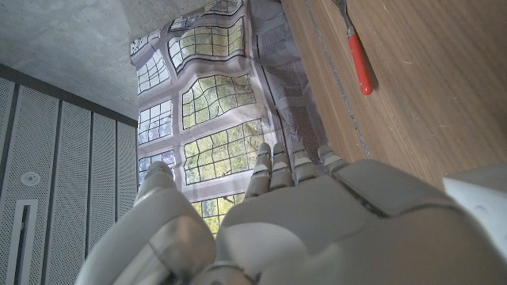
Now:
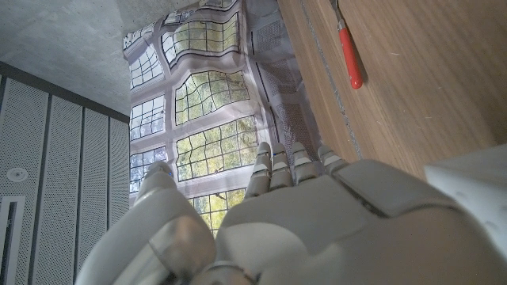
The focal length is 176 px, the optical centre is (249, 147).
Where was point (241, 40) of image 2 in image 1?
[246, 44]
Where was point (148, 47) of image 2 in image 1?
[155, 52]
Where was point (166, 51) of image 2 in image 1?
[173, 57]
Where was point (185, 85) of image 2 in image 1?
[192, 89]
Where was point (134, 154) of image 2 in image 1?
[142, 158]
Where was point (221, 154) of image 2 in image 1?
[228, 158]
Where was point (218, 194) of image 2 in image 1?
[226, 197]
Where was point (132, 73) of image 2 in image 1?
[139, 78]
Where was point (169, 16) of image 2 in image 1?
[175, 21]
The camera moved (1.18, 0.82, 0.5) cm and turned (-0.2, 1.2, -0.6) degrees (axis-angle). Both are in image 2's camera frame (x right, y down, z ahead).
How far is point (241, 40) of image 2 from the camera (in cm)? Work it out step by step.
Match in image 1: (246, 44)
Lens distortion: small, but non-square pixels can throw off triangulation
Estimated depth ≈ 77.3 cm
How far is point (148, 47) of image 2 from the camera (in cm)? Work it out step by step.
Match in image 1: (155, 52)
Lens distortion: small, but non-square pixels can throw off triangulation
Estimated depth ≈ 89.3 cm
